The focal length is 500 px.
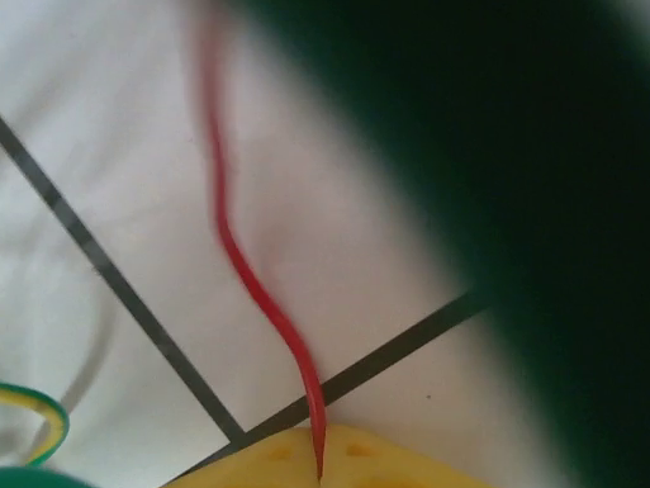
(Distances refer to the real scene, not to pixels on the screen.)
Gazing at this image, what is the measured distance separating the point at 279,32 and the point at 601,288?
0.219ft

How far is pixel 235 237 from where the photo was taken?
0.293 feet

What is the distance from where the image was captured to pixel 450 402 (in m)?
0.09

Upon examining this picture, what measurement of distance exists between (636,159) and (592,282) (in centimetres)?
2.0

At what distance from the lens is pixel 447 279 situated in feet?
0.28

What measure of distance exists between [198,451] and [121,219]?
0.158 ft

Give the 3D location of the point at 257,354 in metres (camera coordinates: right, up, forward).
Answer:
(-0.013, -0.021, 0.092)

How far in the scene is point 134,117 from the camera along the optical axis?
0.09m

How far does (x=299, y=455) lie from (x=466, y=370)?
32 mm

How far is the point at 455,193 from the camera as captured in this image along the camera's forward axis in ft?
0.27

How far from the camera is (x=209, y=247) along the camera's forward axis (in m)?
0.09

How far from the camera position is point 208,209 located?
0.09 metres

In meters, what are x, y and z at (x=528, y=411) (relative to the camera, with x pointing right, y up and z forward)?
(0.035, -0.029, 0.086)

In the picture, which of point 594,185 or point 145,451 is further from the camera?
point 145,451

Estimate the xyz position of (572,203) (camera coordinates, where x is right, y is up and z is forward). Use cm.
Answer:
(3.9, 0.6, 8.0)

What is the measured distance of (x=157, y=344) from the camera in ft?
0.31

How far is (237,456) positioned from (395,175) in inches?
2.03

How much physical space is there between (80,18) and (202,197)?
3.8cm

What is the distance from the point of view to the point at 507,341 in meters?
0.09
